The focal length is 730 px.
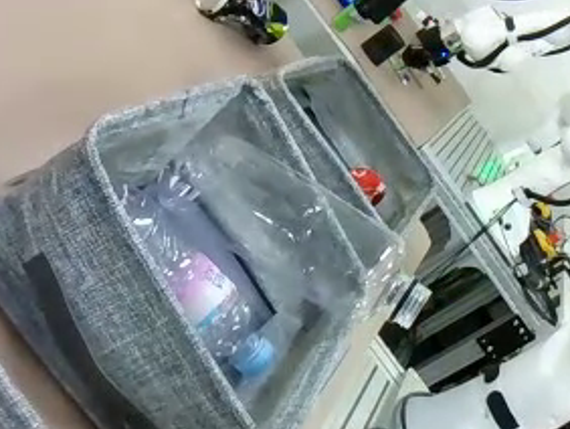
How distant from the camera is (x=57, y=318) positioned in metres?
0.401

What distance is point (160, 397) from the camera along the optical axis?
1.314ft

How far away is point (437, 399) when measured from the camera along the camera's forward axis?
0.976 m

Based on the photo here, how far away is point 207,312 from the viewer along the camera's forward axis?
0.498 metres

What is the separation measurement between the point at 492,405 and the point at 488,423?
0.081ft

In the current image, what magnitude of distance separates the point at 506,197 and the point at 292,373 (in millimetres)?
1640

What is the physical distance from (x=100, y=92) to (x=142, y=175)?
0.119 meters

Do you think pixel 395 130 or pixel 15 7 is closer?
pixel 15 7

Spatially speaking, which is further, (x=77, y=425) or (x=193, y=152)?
(x=193, y=152)

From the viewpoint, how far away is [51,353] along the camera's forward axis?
0.418 meters

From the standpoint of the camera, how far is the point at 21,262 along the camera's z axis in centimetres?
40.6

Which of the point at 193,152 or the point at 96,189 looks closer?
the point at 96,189

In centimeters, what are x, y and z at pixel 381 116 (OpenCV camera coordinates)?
(13.0, -13.5, 99.4)

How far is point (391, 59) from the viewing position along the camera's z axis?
2397 millimetres

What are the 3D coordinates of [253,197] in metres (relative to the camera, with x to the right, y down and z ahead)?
(-0.028, -0.016, 0.661)

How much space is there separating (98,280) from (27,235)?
5.3 centimetres

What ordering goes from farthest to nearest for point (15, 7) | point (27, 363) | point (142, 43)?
point (142, 43), point (15, 7), point (27, 363)

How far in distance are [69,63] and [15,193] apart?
243 mm

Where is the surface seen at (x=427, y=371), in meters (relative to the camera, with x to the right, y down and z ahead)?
(0.473, 0.513, 2.358)

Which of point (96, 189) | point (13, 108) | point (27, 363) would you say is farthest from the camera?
point (13, 108)

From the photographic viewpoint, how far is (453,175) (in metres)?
2.199

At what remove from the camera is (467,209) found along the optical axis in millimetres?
2031

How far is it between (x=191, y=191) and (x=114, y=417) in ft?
0.879
